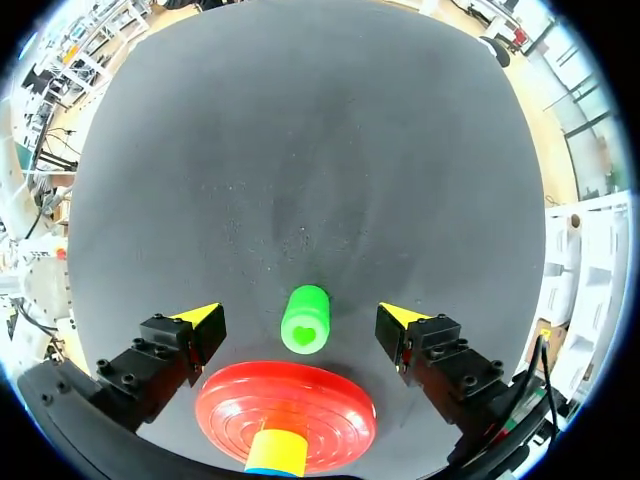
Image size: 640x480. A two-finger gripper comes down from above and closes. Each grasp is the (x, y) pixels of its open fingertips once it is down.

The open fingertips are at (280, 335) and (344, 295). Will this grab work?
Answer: Yes

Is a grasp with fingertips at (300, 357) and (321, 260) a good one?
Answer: Yes

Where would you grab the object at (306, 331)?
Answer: [[272, 308], [345, 314]]

